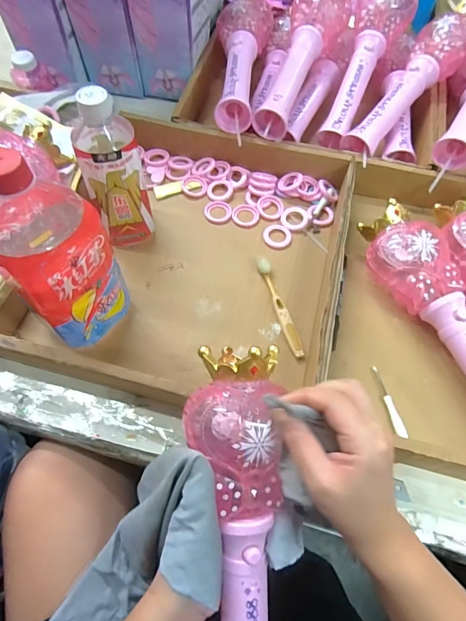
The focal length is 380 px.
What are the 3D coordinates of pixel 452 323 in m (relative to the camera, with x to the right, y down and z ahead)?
(0.235, 0.014, 0.408)

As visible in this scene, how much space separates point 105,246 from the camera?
34.6cm

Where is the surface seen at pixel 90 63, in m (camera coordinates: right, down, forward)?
(-0.228, -0.396, 0.610)

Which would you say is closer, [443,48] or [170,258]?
[170,258]

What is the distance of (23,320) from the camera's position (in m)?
0.443

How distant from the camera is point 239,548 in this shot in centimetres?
29.0

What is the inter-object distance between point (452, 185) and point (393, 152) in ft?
0.306

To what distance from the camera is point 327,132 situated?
0.575 metres

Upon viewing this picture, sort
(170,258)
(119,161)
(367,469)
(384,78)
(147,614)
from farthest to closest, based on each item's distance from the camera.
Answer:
(384,78)
(170,258)
(119,161)
(147,614)
(367,469)

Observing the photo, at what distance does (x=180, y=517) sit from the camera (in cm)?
28.1

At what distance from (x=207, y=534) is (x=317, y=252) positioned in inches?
14.06

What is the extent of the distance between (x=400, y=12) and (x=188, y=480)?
719mm

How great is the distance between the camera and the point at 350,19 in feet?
2.023

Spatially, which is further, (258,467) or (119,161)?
(119,161)

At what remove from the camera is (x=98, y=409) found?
1.325 feet

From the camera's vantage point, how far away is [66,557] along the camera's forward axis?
380 mm

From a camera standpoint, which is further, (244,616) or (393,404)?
(393,404)

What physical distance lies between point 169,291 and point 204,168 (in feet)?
0.700

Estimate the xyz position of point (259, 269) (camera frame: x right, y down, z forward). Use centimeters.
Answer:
(3.3, -5.2, 48.2)

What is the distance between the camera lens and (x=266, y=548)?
11.70 inches

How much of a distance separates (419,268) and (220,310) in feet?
0.753

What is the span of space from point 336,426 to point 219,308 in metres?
0.232

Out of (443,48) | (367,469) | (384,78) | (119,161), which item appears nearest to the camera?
(367,469)
